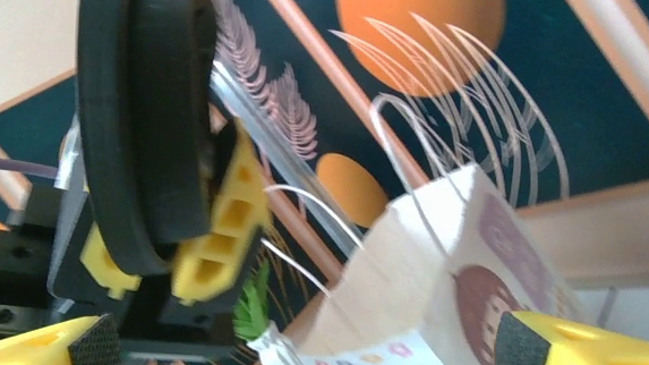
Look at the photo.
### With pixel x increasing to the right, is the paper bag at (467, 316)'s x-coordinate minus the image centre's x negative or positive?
positive

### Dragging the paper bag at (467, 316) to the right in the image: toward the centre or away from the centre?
away from the centre

